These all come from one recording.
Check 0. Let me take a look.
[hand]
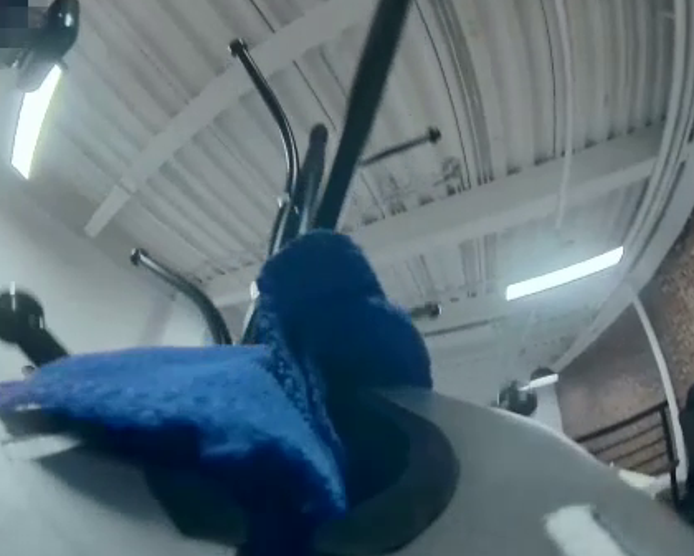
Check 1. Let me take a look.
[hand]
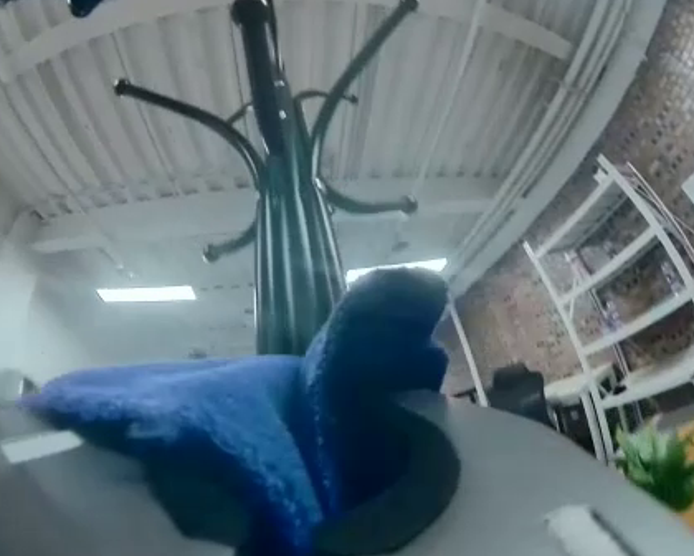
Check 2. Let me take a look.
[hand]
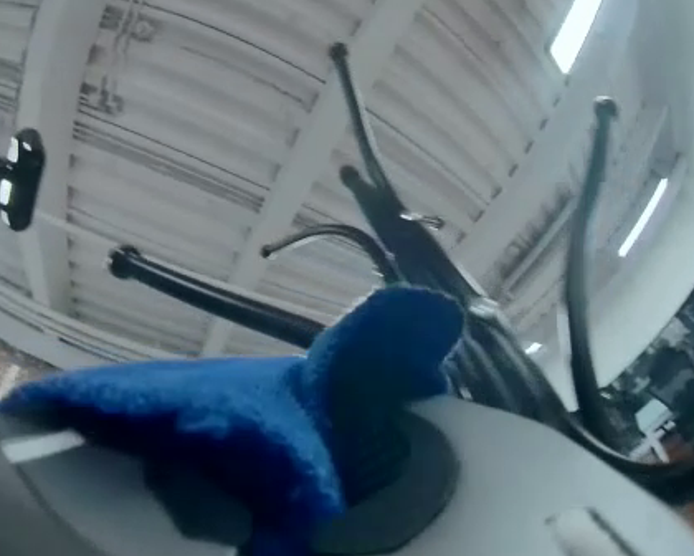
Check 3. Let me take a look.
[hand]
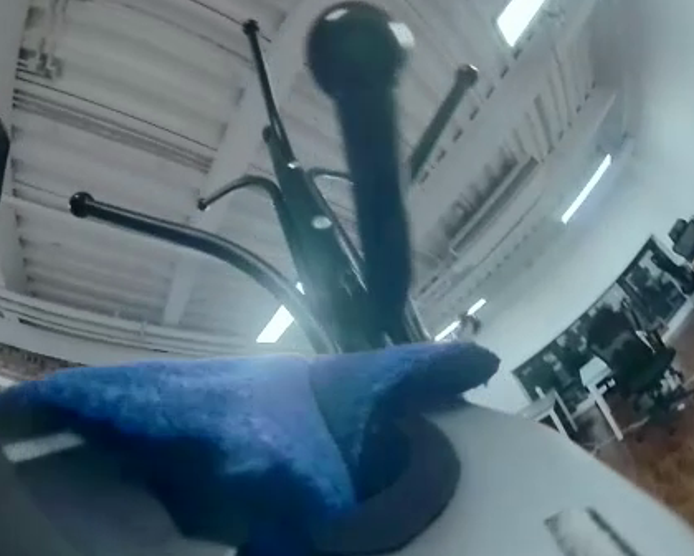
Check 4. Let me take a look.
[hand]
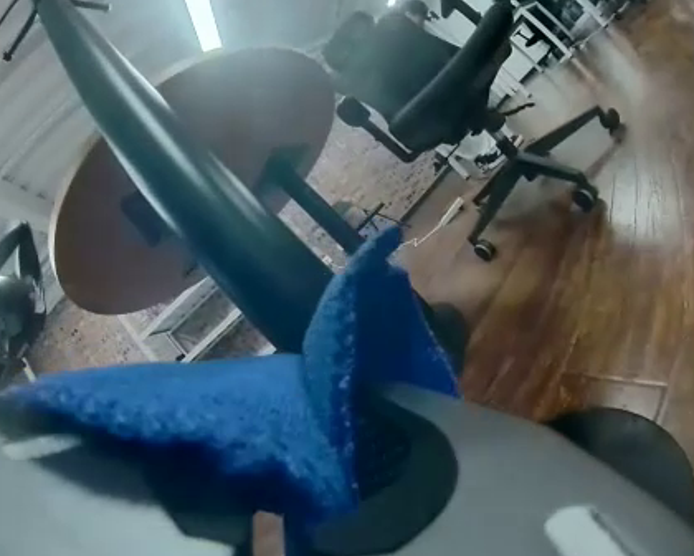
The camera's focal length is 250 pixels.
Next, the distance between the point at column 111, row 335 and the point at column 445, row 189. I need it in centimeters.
446cm

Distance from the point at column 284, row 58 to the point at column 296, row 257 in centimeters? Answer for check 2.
141cm

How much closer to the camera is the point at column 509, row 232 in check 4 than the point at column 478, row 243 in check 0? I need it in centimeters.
164cm

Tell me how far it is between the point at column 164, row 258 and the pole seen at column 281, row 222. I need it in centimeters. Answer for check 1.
345cm

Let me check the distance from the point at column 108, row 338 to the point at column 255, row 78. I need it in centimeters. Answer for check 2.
235cm

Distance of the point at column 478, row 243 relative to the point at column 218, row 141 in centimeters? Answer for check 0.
259cm

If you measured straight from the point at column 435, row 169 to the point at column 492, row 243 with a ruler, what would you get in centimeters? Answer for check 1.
147cm

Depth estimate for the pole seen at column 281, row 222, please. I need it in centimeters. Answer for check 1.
14cm

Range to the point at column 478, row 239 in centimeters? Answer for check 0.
243cm

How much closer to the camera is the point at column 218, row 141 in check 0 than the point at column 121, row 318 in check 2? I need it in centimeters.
46cm

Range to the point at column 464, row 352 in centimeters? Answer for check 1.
394cm

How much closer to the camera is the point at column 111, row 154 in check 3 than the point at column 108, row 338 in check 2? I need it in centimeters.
51cm

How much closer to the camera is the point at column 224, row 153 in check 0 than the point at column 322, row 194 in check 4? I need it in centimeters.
135cm

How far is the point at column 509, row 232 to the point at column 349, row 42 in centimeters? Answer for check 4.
121cm

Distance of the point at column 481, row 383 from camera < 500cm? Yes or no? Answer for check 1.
yes

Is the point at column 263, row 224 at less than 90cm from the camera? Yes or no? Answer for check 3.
no

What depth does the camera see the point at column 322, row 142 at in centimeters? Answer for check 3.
163cm

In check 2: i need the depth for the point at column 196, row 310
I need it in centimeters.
210cm

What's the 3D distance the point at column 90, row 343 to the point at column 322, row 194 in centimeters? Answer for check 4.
349cm

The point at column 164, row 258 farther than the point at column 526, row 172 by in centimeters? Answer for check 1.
61cm

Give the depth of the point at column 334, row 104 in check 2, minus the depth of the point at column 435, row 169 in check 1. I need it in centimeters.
-131cm

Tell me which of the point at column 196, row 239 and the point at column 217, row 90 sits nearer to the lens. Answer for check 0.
the point at column 217, row 90

